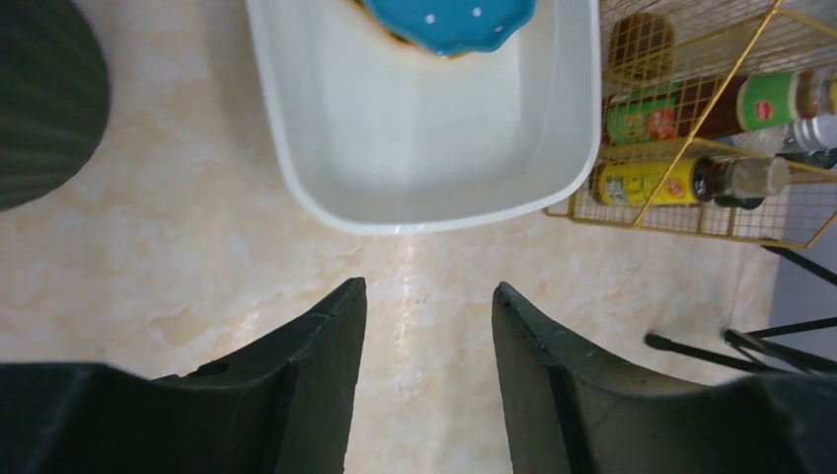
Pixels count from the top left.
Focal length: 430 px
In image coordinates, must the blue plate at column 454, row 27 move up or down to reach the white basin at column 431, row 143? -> Down.
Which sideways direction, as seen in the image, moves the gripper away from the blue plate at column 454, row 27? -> Left.
